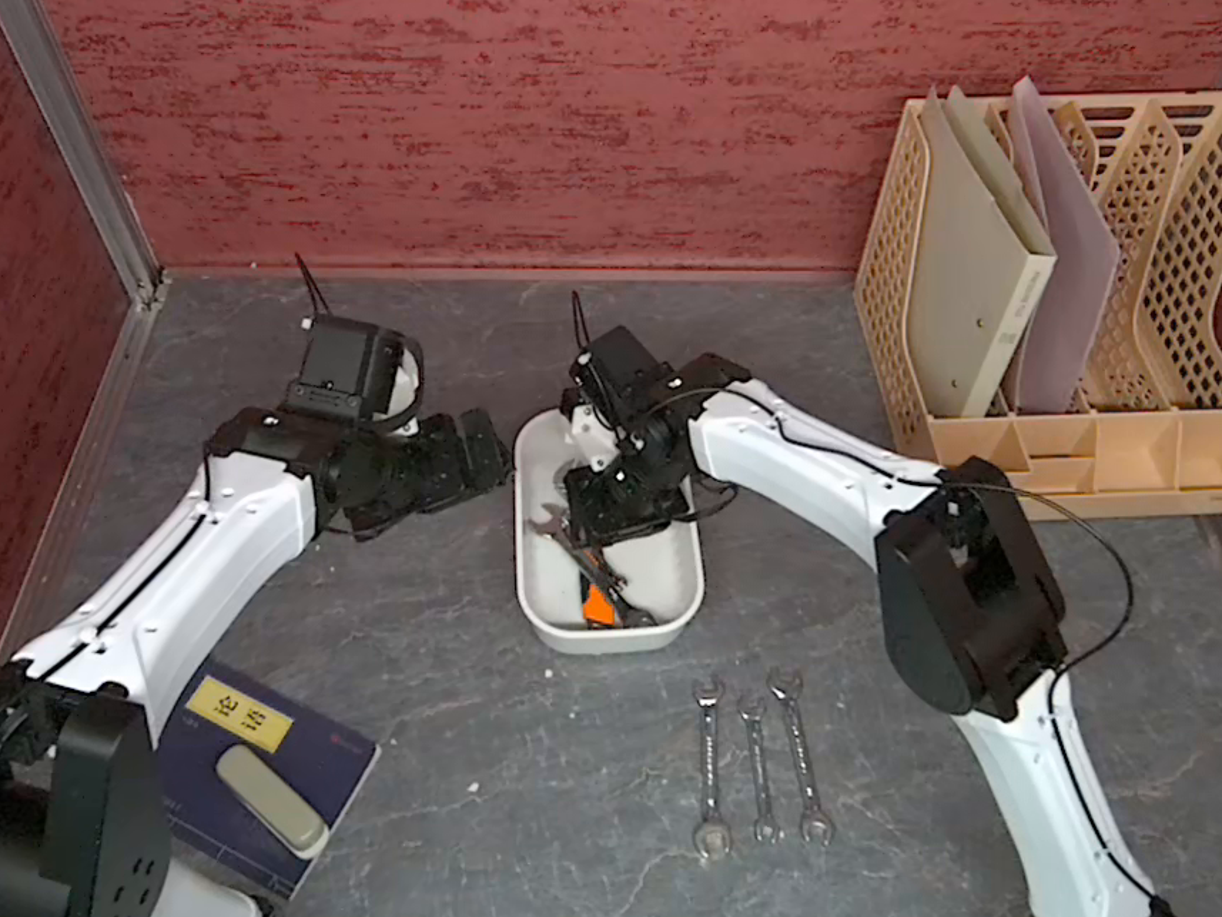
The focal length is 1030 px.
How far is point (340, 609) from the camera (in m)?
0.959
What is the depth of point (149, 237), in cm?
123.0
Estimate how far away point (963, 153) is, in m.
0.909
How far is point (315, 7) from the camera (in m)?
0.994
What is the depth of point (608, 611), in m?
0.948
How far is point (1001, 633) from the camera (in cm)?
59.6
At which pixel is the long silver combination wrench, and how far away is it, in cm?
(710, 839), 83.1 cm
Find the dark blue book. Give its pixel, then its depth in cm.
(314, 759), 86.6 cm
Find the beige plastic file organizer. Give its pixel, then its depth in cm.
(1161, 417), 99.7 cm
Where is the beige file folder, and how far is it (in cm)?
(983, 280), 86.5 cm
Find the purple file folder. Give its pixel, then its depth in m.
(1055, 357), 1.008 m
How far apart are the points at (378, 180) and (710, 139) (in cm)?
37.3
